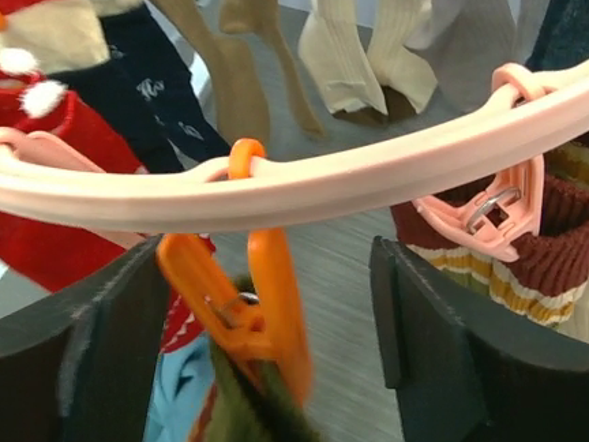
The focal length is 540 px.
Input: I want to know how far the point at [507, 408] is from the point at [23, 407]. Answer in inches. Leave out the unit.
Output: 2.4
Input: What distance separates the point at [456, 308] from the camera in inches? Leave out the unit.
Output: 3.8
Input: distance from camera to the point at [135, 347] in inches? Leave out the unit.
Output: 4.6
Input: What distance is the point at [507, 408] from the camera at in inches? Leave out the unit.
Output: 2.7
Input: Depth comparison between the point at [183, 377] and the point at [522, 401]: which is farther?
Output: point at [183, 377]
